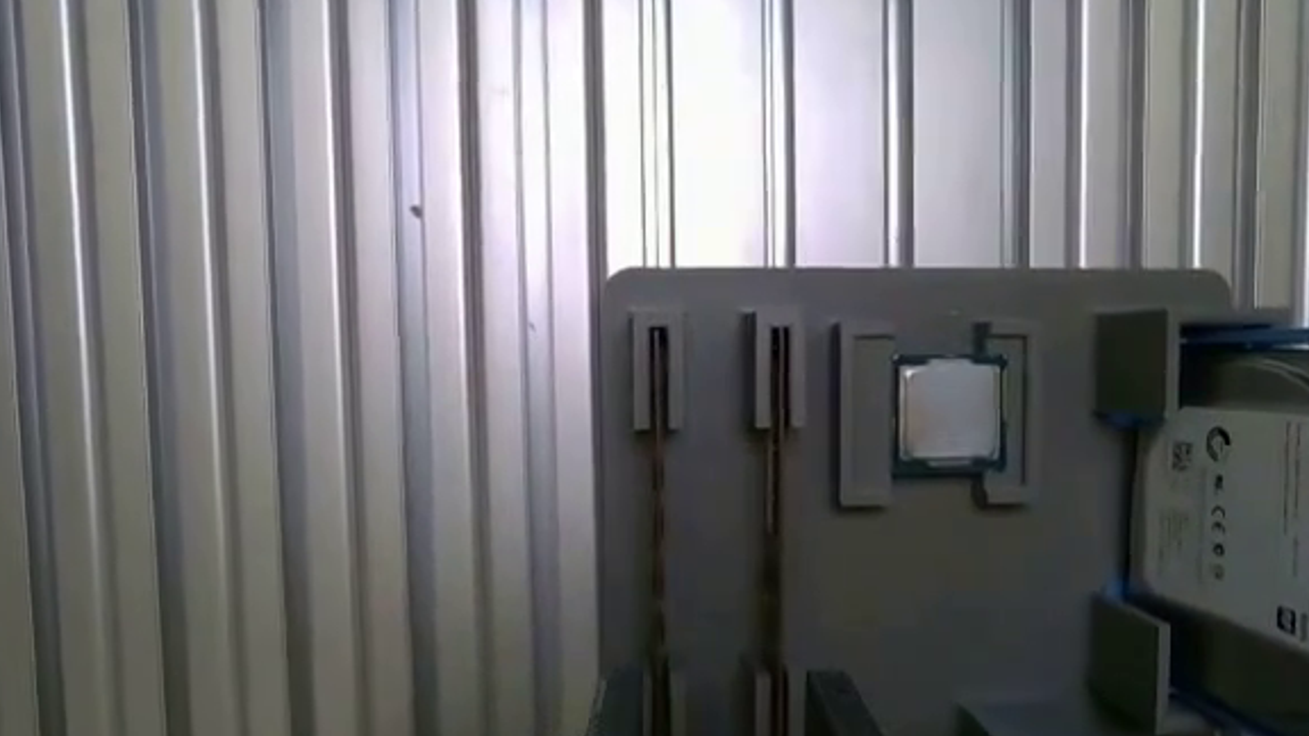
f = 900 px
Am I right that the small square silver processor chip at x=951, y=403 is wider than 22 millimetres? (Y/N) Y
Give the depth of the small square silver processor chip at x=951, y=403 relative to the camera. Roughly 0.275 metres from the viewpoint.
